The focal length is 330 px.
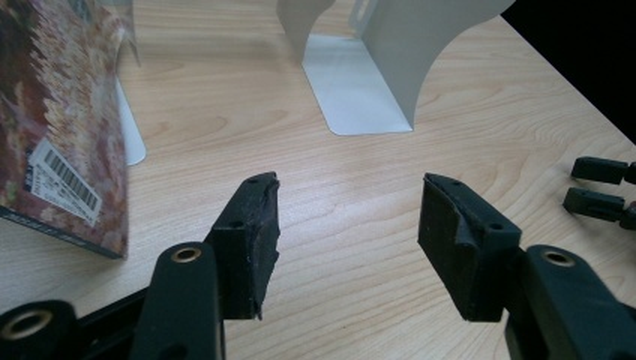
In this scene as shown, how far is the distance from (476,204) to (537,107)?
415mm

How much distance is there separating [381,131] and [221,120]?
13.8 centimetres

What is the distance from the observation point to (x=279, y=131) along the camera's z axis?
0.255 meters

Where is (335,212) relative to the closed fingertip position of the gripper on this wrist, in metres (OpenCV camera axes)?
(0.002, 0.015, 0.116)

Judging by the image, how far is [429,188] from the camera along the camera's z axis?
97 mm

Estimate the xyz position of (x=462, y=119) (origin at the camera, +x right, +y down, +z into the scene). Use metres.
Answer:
(0.152, -0.065, 0.342)

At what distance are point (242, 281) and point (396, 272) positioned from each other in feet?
0.537

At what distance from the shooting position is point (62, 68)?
16.8 centimetres

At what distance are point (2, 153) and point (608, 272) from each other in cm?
40.9

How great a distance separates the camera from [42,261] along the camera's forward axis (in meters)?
0.161

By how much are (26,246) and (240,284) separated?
15.6 centimetres

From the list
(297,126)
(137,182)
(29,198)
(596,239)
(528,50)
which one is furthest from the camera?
(528,50)

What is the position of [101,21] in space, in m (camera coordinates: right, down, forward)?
(-0.155, -0.114, 0.231)

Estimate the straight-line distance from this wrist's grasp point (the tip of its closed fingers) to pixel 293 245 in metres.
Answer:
0.102

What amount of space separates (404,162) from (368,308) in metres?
0.130

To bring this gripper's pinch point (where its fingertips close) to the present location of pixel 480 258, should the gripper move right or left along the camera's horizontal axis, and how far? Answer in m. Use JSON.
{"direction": "right", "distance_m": 0.026}

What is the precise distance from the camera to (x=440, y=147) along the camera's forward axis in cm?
30.4

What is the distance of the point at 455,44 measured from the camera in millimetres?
435

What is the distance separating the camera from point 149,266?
0.175 meters

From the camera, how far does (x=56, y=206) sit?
0.131 meters

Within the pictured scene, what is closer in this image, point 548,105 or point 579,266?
point 579,266

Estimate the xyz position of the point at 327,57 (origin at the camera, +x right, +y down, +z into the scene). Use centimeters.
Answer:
(0.9, -12.3, 32.6)

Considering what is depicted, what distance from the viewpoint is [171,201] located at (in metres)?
0.198

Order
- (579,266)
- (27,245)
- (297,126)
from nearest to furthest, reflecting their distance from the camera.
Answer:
(579,266), (27,245), (297,126)

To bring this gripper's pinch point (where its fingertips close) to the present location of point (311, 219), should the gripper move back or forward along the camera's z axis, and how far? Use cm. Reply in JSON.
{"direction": "forward", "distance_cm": 10.7}
